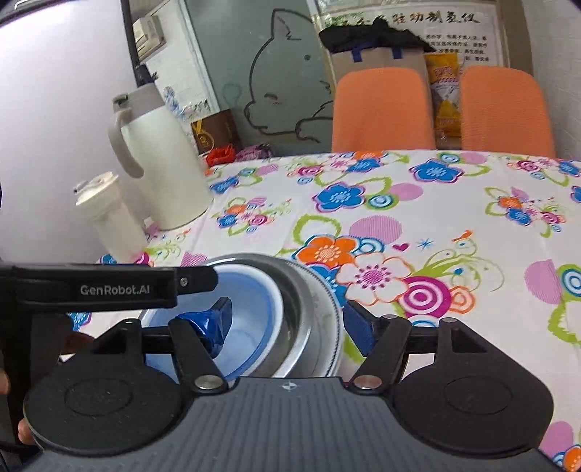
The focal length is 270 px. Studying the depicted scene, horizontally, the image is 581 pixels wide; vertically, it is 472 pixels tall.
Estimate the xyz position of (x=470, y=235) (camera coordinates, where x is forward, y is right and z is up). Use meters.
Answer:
(0.247, 0.193, 0.004)

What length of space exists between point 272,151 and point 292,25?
0.817 metres

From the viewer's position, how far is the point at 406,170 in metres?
0.399

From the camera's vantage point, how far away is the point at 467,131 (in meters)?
0.678

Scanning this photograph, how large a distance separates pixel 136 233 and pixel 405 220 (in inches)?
15.57

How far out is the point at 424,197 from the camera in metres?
0.326

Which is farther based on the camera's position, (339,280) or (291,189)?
(291,189)

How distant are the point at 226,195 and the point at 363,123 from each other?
0.585m

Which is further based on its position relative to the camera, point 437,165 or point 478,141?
point 478,141

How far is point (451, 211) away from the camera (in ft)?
0.946

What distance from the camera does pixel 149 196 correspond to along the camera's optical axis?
16.05 inches

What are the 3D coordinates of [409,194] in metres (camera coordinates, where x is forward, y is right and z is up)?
(0.341, 0.160, 0.060)

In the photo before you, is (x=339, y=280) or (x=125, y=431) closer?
(x=125, y=431)

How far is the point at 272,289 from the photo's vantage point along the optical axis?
16.1 centimetres

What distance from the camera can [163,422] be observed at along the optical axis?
0.131 feet

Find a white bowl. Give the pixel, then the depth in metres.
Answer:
[278,309], 0.154 metres

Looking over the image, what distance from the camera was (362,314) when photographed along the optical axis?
117 mm

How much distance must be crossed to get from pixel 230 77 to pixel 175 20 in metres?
0.675
